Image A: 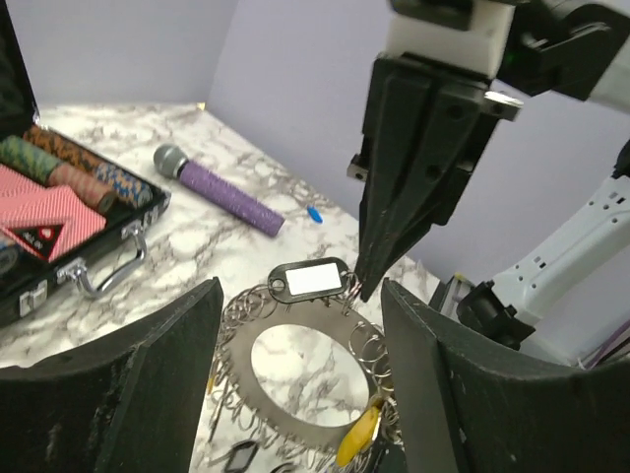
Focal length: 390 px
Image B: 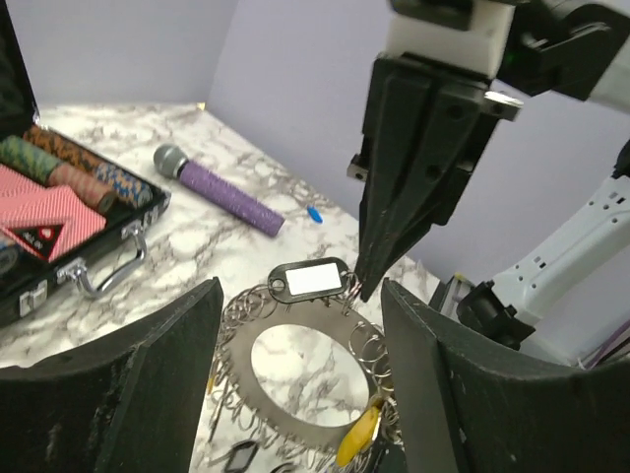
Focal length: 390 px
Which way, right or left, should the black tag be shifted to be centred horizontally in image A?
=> right
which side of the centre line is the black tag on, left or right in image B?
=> left
